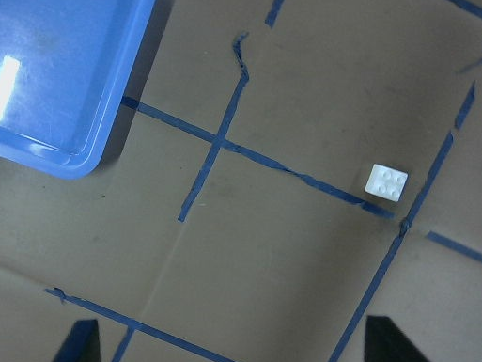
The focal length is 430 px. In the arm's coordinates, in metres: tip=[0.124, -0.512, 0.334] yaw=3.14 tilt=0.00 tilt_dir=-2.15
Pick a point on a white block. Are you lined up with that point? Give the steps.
White block: at (386, 181)
Where the gripper would land: (208, 194)
Offset right in the image: about 0.194 m
Offset up in the image: about 0.013 m
Image right, in the arm's axes = (cos(yaw), sin(yaw)) = (cos(3.14), sin(3.14)) = (-1.000, 0.002)
Image up, in the arm's axes = (-sin(yaw), cos(yaw)) = (-0.002, -1.000)
Move = offset right * image right + offset up * image up = 0.194 * (-1.000, 0.002) + 0.013 * (-0.002, -1.000) = (-0.194, -0.013) m
Goal = tip + move = (0.124, -0.512) + (-0.194, -0.013) = (-0.070, -0.525) m
Length of the move = sqrt((-0.194)^2 + (-0.013)^2) = 0.194 m
Lined up (within 0.02 m)? 0.194 >= 0.02, so no
